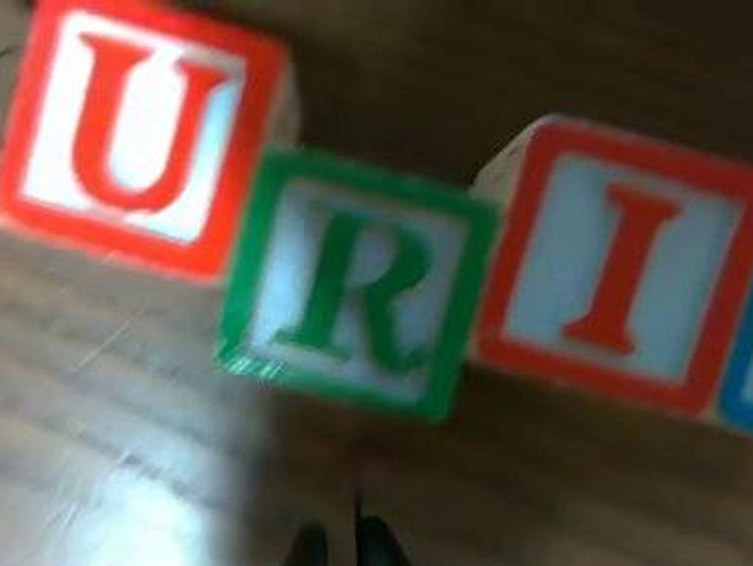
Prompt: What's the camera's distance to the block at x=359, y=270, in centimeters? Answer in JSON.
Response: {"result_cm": 7.6}

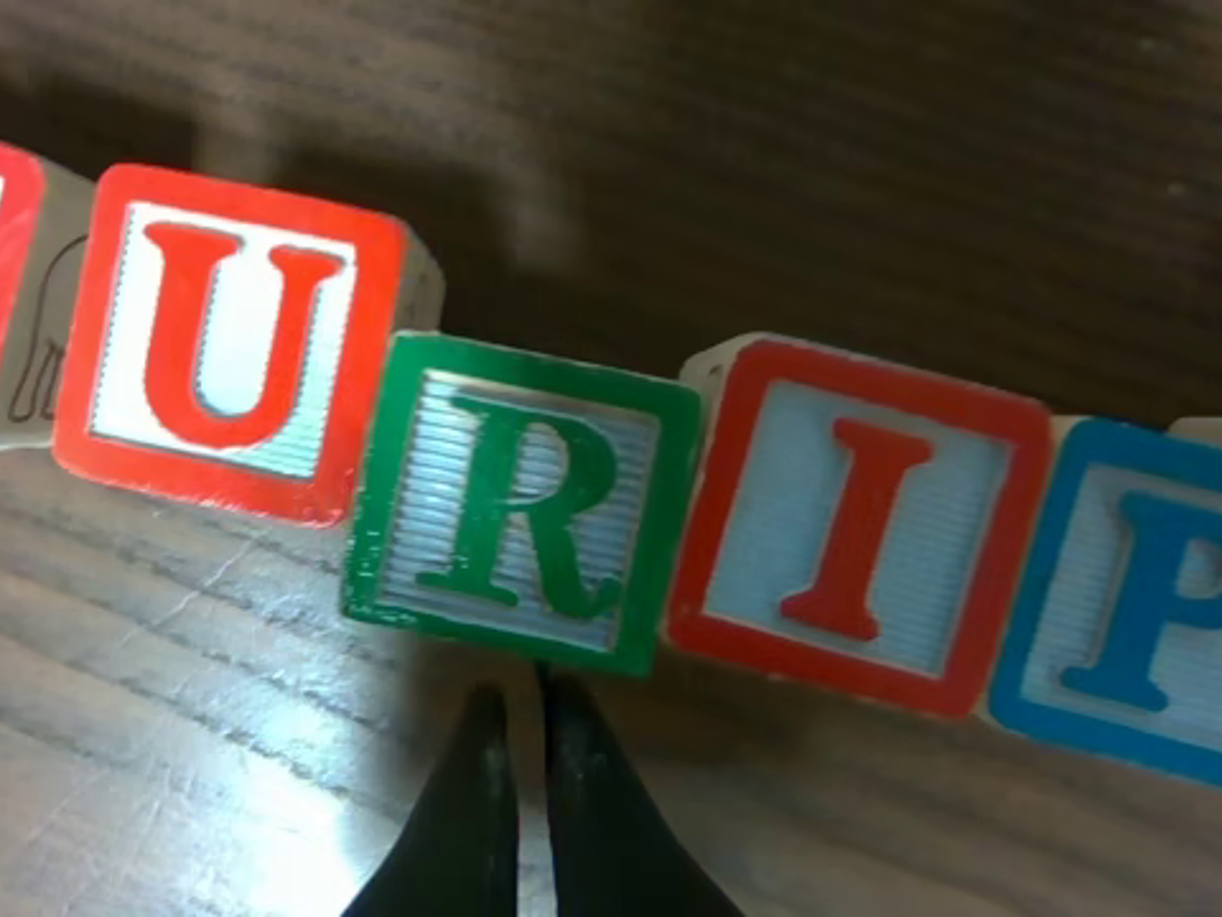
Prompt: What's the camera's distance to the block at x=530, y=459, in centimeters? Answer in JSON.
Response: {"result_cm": 7.6}

